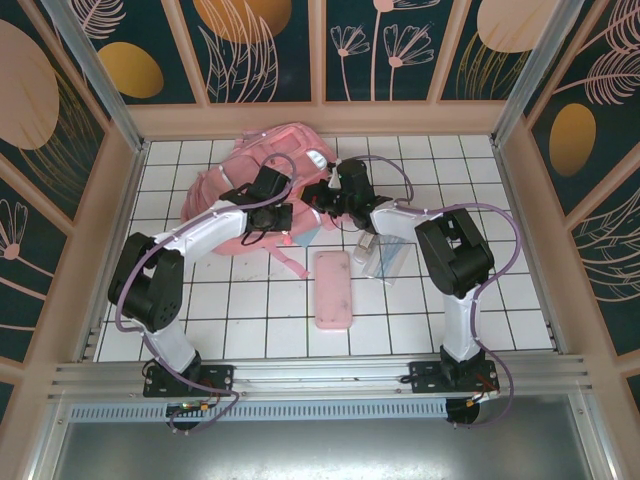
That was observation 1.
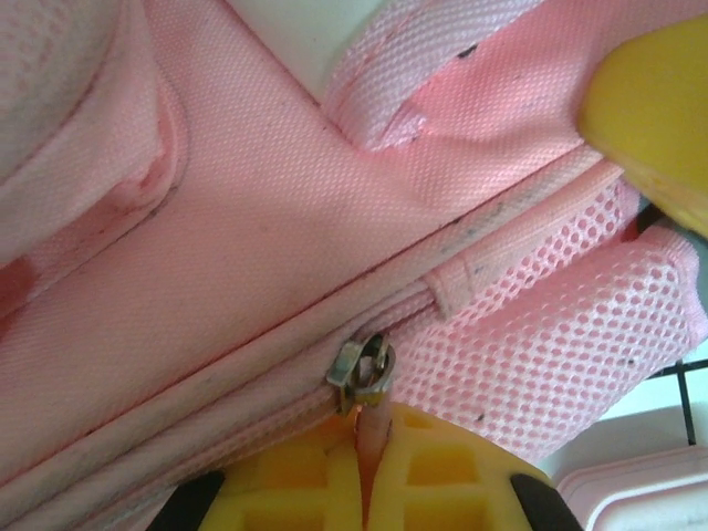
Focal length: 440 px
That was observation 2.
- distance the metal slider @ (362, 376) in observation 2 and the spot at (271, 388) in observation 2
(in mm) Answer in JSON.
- {"answer_mm": 15}
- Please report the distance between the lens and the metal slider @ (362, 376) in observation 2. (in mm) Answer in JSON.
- {"answer_mm": 75}
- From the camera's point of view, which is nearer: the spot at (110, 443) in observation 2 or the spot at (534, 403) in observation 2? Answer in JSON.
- {"answer": "spot at (110, 443) in observation 2"}
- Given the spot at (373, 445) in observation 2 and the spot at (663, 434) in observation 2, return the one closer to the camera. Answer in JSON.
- {"answer": "spot at (373, 445) in observation 2"}
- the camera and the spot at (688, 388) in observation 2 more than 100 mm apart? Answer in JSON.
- {"answer": true}
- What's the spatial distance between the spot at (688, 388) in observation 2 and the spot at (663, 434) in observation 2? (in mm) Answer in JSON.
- {"answer_mm": 24}
